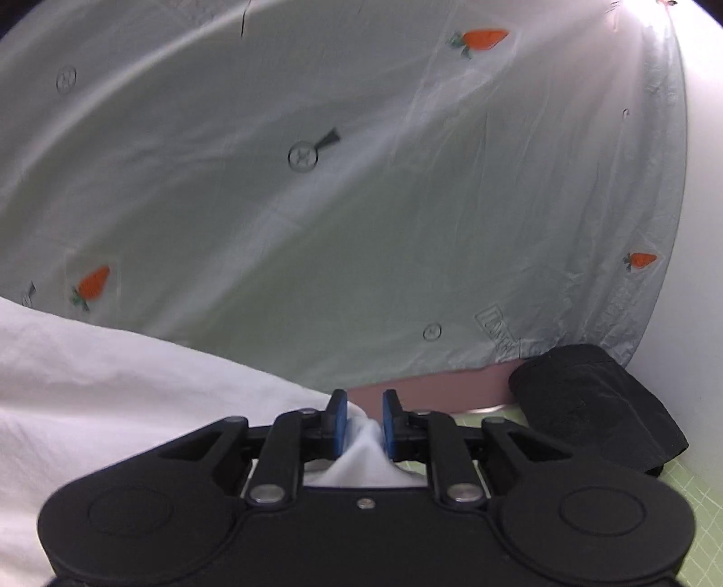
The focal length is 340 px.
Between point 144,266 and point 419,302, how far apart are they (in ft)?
1.13

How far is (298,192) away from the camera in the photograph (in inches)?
12.67

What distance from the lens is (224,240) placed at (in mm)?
323

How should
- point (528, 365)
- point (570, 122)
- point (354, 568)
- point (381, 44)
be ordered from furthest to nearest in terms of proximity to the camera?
point (528, 365) > point (570, 122) > point (381, 44) > point (354, 568)

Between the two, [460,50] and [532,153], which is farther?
[532,153]

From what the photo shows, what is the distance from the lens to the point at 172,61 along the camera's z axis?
21.6 cm

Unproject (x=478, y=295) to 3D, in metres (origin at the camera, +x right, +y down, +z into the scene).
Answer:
(0.158, -0.026, 0.472)

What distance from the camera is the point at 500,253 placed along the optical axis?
0.44 m

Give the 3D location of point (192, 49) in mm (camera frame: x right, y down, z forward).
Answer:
(-171, -255, 216)

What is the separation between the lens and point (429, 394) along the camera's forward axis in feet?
1.65

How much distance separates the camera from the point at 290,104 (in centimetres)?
27.6

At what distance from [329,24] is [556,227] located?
1.357ft

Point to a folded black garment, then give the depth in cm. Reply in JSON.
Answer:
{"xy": [597, 407], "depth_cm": 40.9}

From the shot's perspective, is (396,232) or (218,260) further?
(396,232)

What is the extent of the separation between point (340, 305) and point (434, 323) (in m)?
0.14

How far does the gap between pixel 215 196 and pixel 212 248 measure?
5.5cm

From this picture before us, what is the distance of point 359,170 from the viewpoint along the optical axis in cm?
32.7

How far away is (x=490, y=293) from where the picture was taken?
475mm
